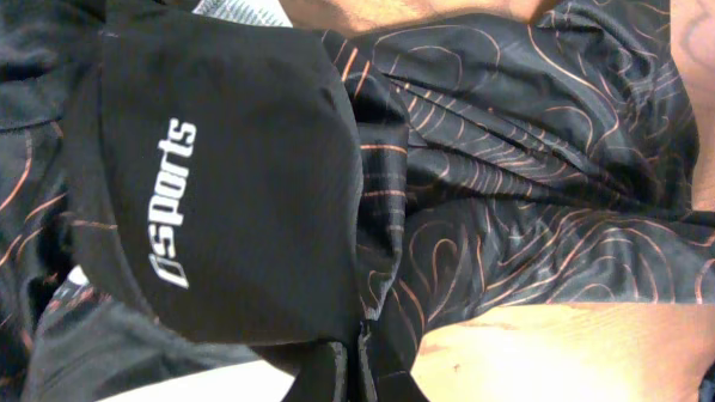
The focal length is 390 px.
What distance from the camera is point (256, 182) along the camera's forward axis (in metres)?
0.116

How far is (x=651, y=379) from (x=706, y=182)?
0.236m

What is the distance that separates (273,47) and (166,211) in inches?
2.45

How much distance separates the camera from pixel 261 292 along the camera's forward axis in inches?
4.24

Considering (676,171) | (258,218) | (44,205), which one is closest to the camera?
(258,218)

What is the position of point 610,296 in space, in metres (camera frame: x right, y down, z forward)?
(0.190, 0.071, 0.291)

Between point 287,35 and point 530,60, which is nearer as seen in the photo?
point 287,35

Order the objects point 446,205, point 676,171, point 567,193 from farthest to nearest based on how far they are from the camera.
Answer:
1. point 676,171
2. point 567,193
3. point 446,205

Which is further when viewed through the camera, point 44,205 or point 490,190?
point 490,190

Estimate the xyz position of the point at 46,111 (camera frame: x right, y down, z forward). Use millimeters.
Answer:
(-123, -35, 150)

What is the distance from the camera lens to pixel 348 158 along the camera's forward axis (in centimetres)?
12.4

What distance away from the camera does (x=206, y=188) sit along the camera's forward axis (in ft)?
0.374

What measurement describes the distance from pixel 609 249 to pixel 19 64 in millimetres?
355

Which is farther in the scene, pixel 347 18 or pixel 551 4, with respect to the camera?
pixel 551 4

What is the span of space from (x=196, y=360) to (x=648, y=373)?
50.3 cm

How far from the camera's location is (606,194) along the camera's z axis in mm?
331

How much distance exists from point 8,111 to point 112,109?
0.212ft

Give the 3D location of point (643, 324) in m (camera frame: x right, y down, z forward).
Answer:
(0.313, 0.136, 0.423)

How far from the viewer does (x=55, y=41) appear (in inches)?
5.80

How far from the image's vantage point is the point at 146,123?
0.385 ft

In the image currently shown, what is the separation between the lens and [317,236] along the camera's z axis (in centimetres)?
11.4

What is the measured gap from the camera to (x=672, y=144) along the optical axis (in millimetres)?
374

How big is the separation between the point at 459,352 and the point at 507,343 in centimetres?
5.3
